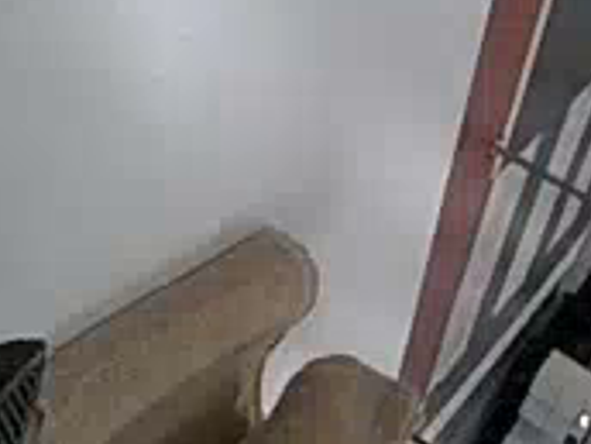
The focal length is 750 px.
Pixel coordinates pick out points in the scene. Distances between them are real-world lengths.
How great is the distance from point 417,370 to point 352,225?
3.963m

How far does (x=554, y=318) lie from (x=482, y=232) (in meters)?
4.225

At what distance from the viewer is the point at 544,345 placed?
24.648 feet

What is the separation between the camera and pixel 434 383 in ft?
15.880

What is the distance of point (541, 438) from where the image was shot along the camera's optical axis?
7311 mm

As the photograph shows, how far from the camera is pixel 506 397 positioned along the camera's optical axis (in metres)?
7.489

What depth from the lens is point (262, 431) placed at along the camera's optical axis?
40.5 cm

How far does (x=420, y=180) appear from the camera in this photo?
0.604m

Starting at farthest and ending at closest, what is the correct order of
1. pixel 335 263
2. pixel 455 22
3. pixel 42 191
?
pixel 335 263 > pixel 455 22 > pixel 42 191

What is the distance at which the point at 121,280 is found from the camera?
14.11 inches

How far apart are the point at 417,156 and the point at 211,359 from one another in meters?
0.245

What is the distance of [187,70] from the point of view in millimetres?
311

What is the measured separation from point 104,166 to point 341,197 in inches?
8.77

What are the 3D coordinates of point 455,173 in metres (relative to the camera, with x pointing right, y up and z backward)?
(0.692, 0.210, -3.176)

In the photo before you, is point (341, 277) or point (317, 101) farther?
point (341, 277)

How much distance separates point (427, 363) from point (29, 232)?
427.6 cm

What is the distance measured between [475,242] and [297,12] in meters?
3.748

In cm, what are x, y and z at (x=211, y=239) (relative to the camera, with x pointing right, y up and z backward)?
(-4.4, -0.8, -40.0)

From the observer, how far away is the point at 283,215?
0.446 metres

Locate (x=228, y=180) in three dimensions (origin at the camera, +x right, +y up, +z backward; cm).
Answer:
(-3.3, 2.2, -38.3)

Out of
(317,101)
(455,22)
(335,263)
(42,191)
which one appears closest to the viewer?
(42,191)

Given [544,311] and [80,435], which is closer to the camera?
[80,435]

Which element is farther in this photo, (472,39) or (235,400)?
(472,39)
